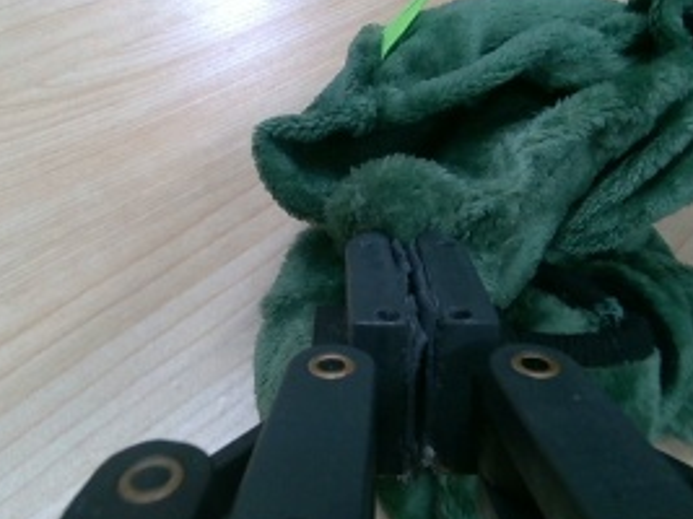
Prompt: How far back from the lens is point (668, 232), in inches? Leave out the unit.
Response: 9.3

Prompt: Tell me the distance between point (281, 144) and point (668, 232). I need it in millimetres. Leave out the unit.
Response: 180

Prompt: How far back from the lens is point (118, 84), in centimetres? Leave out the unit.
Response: 24.8

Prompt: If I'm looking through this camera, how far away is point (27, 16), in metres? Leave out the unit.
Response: 0.264

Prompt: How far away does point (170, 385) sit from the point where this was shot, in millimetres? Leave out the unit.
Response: 186

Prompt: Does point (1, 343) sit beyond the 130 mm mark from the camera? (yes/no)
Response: yes

